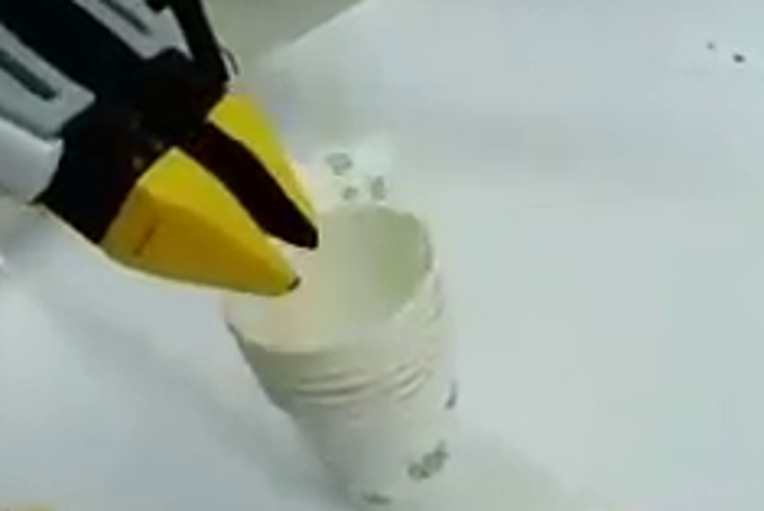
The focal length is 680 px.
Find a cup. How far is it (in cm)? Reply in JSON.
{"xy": [352, 353], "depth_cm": 20.8}
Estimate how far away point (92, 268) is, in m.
0.506
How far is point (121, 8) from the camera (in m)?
0.211
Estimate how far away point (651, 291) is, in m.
0.325
